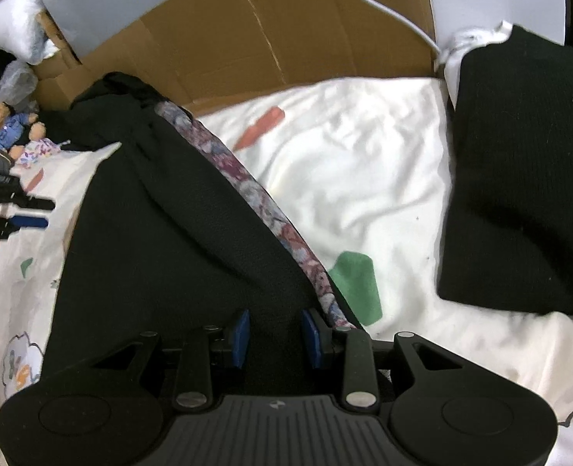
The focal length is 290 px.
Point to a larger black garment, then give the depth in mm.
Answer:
[157, 256], 231 mm

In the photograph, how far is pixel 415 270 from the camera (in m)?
0.18

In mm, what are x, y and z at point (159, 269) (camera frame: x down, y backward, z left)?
(30, -223, 106)

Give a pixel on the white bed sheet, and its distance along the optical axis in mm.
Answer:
(358,159), 249 mm

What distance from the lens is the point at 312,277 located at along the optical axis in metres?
0.17

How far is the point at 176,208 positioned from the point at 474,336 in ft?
0.79

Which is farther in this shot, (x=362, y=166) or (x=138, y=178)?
(x=138, y=178)

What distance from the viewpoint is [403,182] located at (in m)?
0.22

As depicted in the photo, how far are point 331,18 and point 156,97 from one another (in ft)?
1.31

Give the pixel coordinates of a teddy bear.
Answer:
(8, 128)

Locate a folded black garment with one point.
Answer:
[514, 178]

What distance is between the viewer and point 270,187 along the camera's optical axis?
0.26 metres

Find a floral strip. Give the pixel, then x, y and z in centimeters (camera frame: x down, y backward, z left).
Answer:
(242, 178), at (-4.5, -23.3, 3.6)

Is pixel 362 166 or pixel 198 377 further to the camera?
pixel 362 166

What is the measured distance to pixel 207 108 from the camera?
47.3cm

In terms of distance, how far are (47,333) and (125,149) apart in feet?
0.88

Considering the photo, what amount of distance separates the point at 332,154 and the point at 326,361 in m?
0.21

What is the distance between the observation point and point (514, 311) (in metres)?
0.14

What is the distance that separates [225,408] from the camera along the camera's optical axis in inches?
2.01

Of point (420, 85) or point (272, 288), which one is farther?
point (420, 85)

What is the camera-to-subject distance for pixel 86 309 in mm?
230

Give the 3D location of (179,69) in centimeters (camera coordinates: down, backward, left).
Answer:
(-31.0, -45.3, 19.7)
